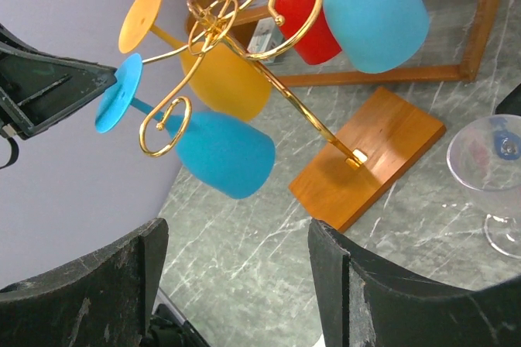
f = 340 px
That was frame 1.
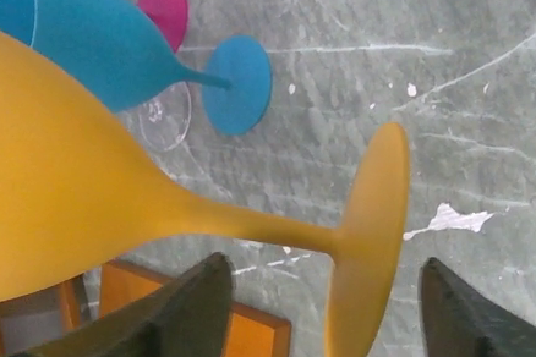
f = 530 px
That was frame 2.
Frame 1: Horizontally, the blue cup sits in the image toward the right.
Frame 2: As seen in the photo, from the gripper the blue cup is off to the left.
